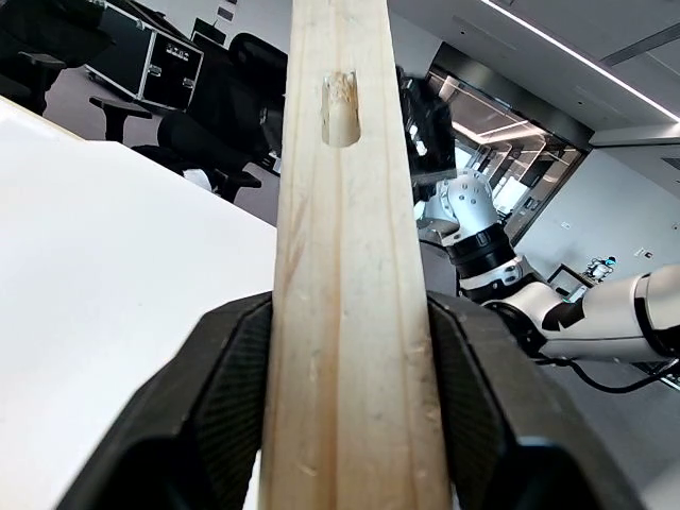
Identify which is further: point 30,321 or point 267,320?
point 30,321

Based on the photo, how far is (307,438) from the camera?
7.1 cm

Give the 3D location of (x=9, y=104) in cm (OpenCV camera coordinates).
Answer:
(-59.7, -30.7, 55.3)

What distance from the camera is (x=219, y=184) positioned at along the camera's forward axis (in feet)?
4.058

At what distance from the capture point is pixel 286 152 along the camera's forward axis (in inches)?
3.98

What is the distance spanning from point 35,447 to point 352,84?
0.881ft

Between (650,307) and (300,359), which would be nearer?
(300,359)

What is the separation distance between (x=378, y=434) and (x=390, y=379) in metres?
0.012

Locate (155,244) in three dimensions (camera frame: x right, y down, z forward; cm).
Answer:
(-25.0, -4.3, 42.3)

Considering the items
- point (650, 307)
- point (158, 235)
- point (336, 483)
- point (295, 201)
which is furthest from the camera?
point (158, 235)

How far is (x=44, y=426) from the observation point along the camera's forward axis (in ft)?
0.667

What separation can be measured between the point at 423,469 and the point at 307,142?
3.69 inches

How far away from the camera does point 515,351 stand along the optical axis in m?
0.061

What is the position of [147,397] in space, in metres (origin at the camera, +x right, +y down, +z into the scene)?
(-0.033, 0.020, 0.054)

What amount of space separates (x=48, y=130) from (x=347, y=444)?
0.752m

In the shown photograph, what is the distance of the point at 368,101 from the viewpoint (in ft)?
0.356

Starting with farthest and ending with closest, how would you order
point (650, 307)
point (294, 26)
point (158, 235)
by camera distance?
point (158, 235), point (650, 307), point (294, 26)

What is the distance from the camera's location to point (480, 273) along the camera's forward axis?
344 mm

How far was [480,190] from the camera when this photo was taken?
322mm

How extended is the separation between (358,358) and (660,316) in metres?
0.286

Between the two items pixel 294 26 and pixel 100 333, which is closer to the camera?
pixel 294 26

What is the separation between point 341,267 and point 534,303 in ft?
0.971

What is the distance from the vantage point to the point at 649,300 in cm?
24.9
